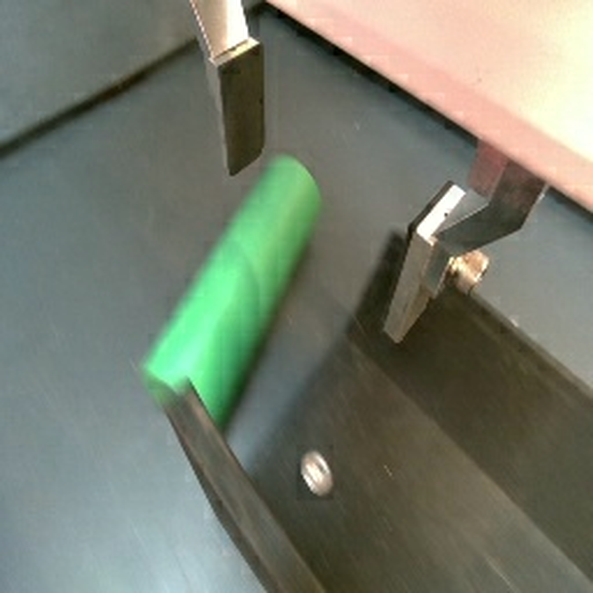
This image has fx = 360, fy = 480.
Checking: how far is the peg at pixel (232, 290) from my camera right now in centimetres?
14.0
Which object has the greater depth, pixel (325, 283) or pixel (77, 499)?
pixel (325, 283)
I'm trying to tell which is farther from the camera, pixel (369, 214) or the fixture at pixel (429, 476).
pixel (369, 214)
